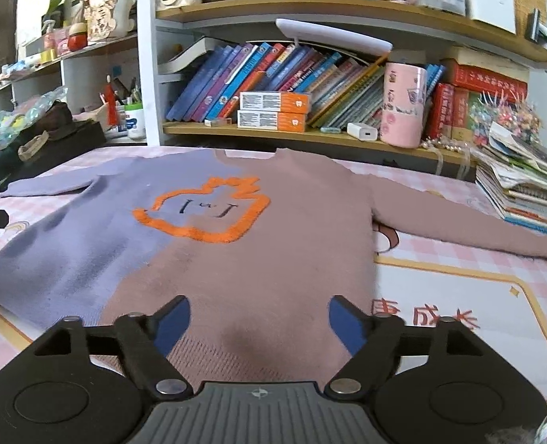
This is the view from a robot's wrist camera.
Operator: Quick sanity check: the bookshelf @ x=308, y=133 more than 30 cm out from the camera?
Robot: yes
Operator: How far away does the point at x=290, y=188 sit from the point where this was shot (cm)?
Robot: The depth is 40.7 cm.
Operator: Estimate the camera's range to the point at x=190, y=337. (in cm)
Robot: Its depth is about 17.8 cm.
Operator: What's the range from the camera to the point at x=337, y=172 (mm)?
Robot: The depth is 449 mm.
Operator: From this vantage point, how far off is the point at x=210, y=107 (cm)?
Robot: Close to 67.8 cm.
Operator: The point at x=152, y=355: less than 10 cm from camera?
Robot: yes
